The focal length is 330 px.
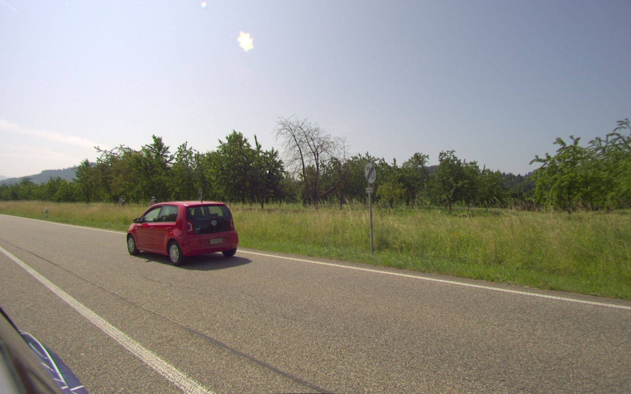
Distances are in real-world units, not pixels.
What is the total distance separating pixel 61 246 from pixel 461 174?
37499 millimetres

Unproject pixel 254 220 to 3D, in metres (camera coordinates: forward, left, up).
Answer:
(6.50, 1.11, -0.48)

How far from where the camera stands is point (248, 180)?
3311 centimetres

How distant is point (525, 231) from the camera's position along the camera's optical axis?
8.65 m

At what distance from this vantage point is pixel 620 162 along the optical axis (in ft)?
86.0

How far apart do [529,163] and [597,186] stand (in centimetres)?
341

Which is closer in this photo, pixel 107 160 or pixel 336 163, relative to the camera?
pixel 336 163

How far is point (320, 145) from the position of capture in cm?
3600

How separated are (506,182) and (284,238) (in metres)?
52.5

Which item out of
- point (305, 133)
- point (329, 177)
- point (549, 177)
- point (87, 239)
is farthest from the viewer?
point (329, 177)

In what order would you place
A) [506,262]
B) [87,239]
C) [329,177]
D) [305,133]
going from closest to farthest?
[506,262] < [87,239] < [305,133] < [329,177]

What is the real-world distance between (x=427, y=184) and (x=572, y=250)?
33603mm

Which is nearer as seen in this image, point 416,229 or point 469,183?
point 416,229

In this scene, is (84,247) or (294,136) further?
(294,136)

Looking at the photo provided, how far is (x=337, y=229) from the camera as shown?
37.8 feet

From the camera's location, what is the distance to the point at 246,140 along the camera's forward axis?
110ft

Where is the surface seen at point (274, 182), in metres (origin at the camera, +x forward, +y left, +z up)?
(38.36, 4.16, 1.58)

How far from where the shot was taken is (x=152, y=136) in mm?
40611

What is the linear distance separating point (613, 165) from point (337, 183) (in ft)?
86.1

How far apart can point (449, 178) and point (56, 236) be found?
3648cm

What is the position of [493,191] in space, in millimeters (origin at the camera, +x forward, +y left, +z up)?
(49949, -27784, 635)

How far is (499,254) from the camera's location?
303 inches

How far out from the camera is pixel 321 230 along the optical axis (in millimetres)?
11313
